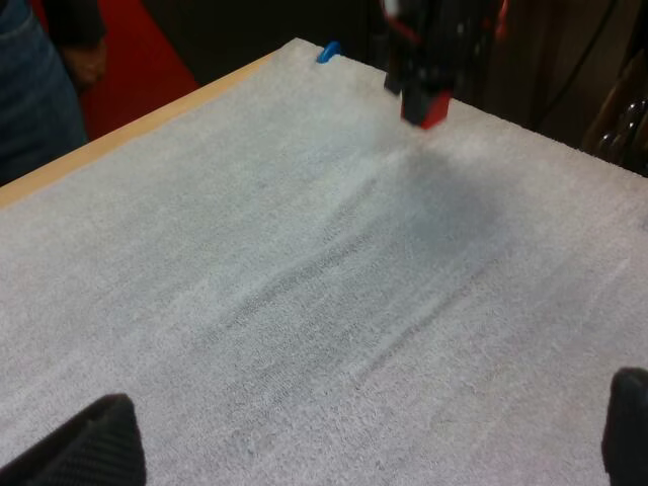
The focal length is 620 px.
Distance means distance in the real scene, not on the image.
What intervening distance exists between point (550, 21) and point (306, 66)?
61.4 centimetres

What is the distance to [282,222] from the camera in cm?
52.0

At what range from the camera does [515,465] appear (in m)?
0.372

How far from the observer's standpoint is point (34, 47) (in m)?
0.739

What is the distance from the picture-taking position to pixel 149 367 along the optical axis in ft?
1.391

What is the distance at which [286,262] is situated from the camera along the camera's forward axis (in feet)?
1.606

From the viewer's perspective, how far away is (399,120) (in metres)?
0.626

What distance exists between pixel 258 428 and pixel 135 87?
734 mm

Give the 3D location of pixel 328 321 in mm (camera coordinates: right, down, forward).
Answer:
(-6, 50, 451)

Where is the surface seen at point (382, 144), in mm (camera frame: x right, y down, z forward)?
(44, -106, 597)

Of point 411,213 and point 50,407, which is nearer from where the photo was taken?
point 50,407

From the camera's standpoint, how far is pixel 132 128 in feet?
1.948

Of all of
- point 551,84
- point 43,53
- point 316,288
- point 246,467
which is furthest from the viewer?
point 551,84

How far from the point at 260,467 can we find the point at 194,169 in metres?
0.288

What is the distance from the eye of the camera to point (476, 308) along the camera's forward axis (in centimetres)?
45.7

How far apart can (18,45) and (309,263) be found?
0.479 metres

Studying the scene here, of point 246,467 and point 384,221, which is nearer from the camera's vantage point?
point 246,467

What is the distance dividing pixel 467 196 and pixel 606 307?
15.0 cm

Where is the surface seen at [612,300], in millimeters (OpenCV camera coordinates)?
(204, 34, 461)

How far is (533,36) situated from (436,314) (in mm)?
865

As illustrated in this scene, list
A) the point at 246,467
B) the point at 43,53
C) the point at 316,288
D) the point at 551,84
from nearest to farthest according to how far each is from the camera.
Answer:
the point at 246,467 → the point at 316,288 → the point at 43,53 → the point at 551,84

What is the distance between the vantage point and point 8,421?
39.3cm

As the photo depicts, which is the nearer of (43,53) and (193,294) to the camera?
(193,294)
